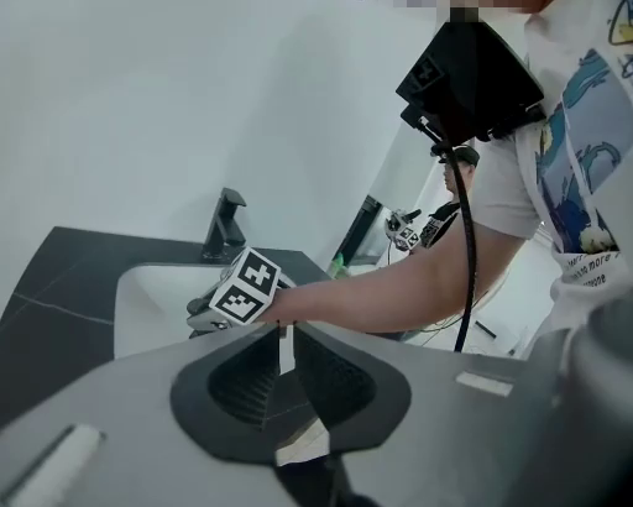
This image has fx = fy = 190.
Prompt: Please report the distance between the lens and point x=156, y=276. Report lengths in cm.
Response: approx. 31.5 cm

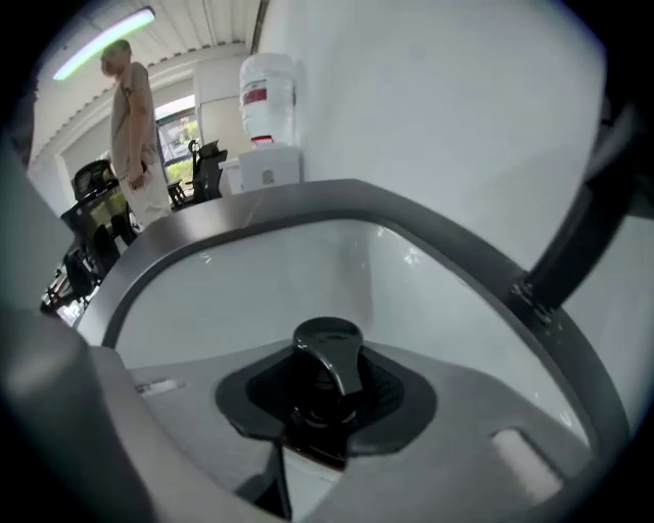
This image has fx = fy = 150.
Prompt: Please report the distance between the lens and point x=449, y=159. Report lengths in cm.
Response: approx. 15.8 cm

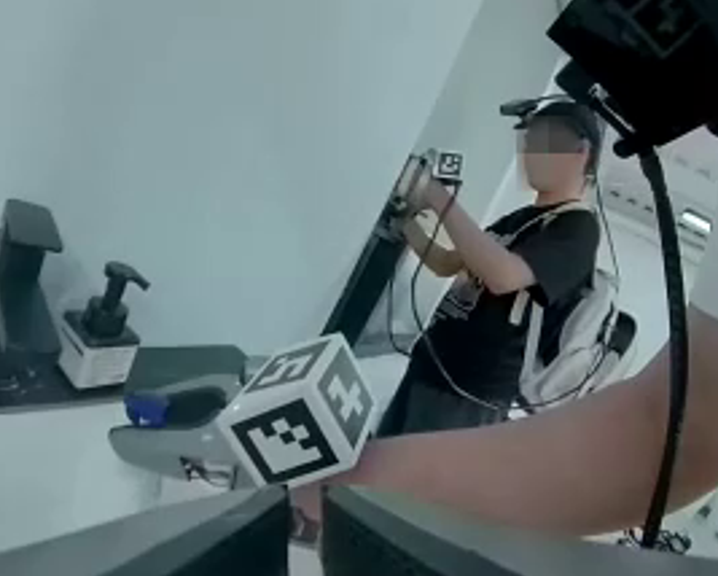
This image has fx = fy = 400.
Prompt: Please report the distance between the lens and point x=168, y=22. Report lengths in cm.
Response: approx. 35.1 cm

